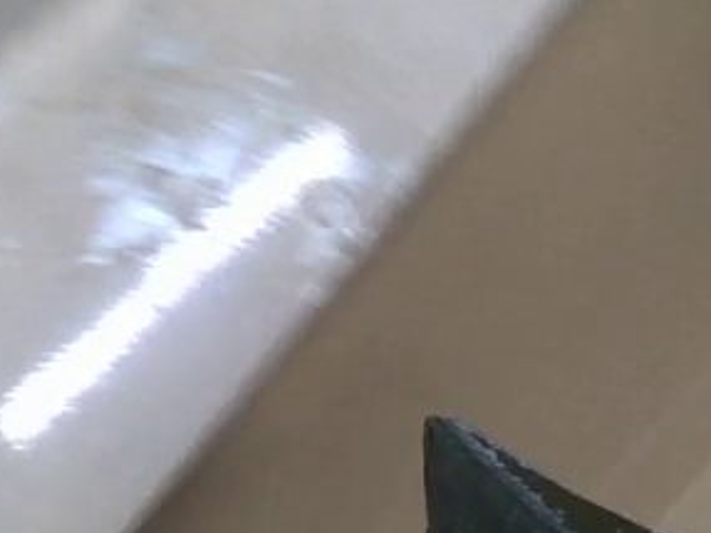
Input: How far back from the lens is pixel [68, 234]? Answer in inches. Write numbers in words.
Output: thirteen inches
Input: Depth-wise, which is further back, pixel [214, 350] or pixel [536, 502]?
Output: pixel [214, 350]
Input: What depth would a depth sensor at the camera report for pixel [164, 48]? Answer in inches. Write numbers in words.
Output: fourteen inches
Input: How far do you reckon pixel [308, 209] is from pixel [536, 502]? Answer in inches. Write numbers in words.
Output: ten inches
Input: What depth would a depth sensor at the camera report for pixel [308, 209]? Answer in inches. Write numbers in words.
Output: fourteen inches
